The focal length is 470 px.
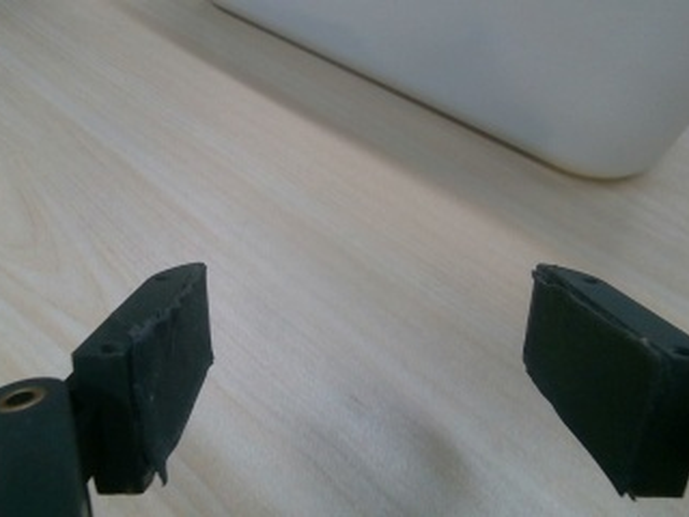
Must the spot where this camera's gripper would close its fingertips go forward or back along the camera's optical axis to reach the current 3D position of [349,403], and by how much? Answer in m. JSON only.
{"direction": "forward", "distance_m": 0.021}

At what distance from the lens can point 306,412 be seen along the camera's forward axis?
13.1cm

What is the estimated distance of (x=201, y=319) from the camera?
9.0 centimetres

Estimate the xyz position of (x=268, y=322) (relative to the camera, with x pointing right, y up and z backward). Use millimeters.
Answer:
(-24, -20, -147)

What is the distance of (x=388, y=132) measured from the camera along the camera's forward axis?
20.7 cm

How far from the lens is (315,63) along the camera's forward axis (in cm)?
23.5

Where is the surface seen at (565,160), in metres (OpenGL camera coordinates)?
(0.090, 0.040, -0.194)

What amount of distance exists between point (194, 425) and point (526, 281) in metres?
0.117

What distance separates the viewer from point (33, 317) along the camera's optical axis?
0.140 metres

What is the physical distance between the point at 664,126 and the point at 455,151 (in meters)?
0.074

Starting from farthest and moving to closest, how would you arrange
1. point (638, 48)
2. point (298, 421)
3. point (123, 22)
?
point (123, 22), point (638, 48), point (298, 421)

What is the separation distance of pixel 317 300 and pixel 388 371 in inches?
1.27

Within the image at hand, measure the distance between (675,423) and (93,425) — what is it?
0.267ft

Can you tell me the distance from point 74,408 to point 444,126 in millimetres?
189

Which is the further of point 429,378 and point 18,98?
point 18,98

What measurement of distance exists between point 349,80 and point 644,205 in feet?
0.459

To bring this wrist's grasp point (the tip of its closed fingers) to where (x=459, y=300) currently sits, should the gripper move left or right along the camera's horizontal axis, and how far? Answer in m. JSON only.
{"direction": "right", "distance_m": 0.034}

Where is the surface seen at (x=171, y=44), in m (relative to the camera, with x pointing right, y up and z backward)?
(-0.089, 0.110, -0.236)

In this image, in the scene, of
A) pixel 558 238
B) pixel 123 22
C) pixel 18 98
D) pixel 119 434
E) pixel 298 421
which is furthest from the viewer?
pixel 123 22

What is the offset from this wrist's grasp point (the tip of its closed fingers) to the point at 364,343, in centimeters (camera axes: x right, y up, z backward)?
(0.2, -2.0, -3.3)

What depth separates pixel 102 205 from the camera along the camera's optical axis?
0.169 meters

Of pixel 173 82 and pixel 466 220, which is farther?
pixel 173 82

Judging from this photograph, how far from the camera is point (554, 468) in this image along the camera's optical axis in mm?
128

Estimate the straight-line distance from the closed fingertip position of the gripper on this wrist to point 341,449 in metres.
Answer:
0.047

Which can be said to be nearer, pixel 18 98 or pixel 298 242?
pixel 298 242

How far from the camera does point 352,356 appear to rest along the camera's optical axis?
14.3 cm

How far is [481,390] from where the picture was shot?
13.9cm
